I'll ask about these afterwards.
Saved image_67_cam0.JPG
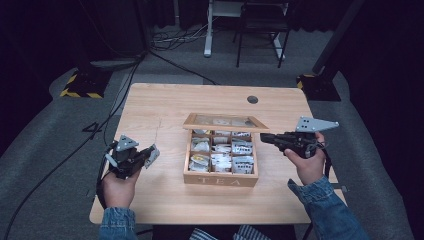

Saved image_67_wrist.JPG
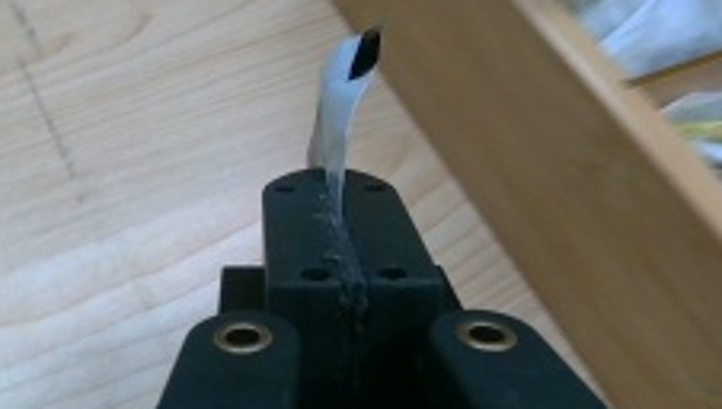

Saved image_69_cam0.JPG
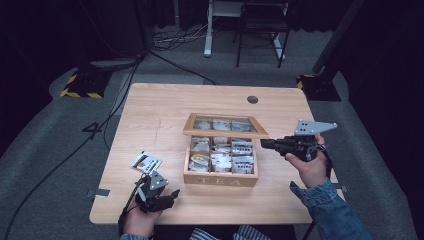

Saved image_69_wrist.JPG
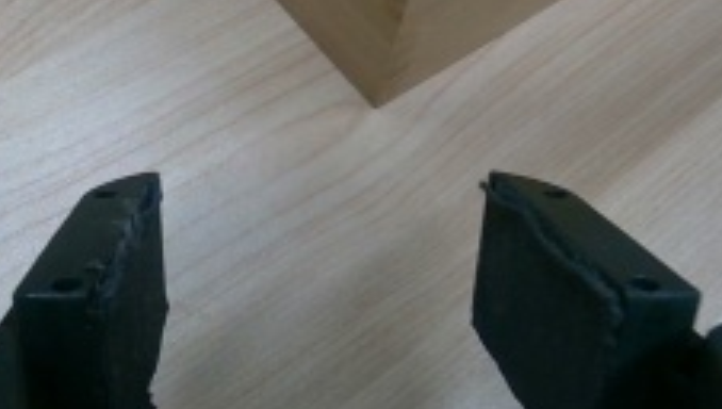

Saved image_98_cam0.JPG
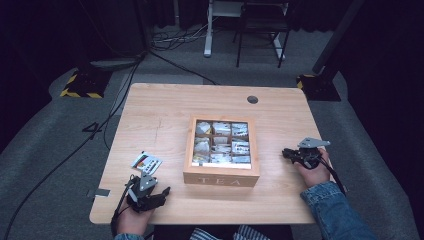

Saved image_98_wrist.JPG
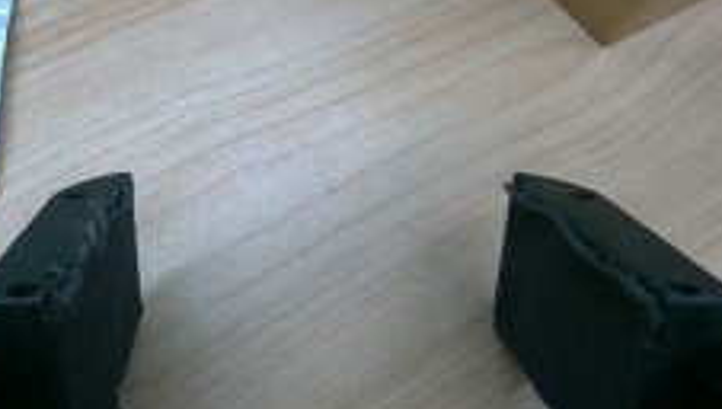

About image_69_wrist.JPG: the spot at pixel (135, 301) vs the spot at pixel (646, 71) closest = spot at pixel (135, 301)
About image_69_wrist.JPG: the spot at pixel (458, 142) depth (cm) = 14.1
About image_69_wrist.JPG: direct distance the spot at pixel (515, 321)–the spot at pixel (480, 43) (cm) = 7.4
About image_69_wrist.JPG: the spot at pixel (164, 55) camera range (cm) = 13.9
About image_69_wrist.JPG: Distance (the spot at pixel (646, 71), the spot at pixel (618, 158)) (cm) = 2.4
